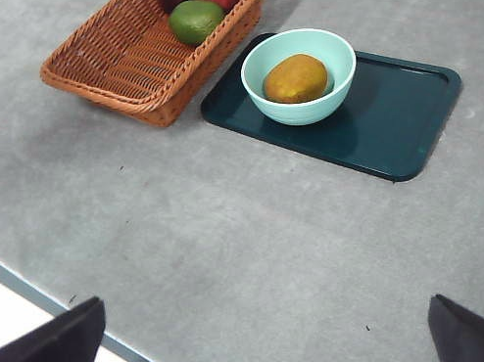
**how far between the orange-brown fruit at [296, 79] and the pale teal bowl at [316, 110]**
4.5 centimetres

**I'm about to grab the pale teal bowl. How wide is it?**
11.7 centimetres

